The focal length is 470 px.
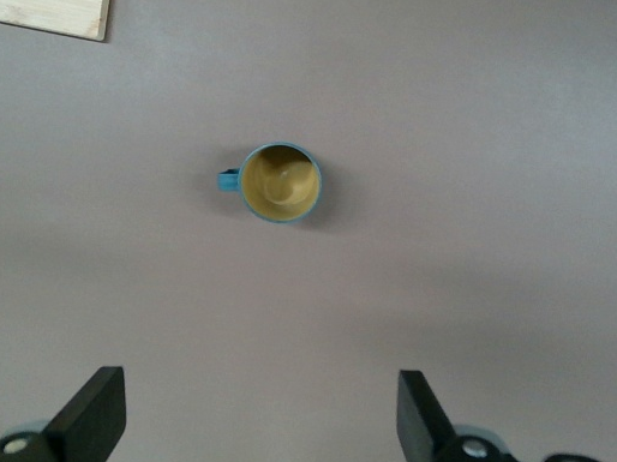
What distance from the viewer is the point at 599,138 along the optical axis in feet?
1.778

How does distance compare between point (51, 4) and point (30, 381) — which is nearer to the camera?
point (51, 4)

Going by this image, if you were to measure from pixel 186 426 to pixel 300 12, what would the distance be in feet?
1.778

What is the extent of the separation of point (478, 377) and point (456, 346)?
0.052 metres

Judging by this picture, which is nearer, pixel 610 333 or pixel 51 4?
pixel 51 4

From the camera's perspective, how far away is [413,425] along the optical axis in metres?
0.131

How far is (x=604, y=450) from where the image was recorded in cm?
62.1

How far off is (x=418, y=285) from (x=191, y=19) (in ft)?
1.362

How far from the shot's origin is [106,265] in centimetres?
57.9

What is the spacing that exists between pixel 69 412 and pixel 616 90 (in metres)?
0.620

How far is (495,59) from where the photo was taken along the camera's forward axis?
20.67 inches

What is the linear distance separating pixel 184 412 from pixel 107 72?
17.38 inches

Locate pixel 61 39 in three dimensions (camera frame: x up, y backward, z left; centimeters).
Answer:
(22.6, -52.5, 29.0)

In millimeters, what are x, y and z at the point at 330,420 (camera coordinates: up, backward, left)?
(-248, -618, -29)

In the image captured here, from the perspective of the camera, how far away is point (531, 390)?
23.85 inches

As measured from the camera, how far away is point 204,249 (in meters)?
0.574

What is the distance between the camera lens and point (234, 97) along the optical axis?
537 millimetres

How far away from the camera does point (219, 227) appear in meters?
0.568

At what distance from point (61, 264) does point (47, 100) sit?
8.02 inches

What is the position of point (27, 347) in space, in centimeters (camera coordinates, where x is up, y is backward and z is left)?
(-15.3, -60.2, 37.0)
